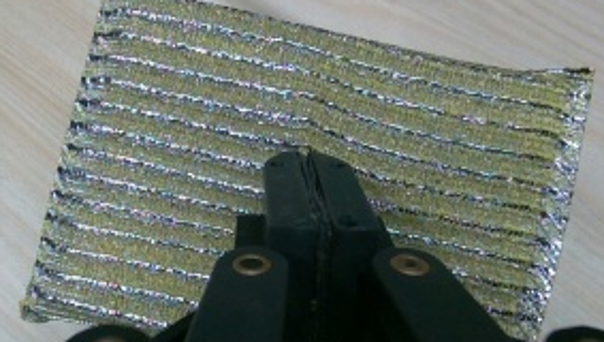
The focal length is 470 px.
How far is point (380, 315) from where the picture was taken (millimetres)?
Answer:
69 millimetres
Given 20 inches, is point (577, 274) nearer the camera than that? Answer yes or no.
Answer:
yes
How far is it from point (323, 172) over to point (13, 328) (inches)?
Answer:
5.3 inches
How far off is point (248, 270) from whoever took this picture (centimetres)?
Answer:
7.2 centimetres
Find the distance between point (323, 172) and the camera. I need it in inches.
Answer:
4.1 inches
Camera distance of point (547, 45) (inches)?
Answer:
8.0 inches
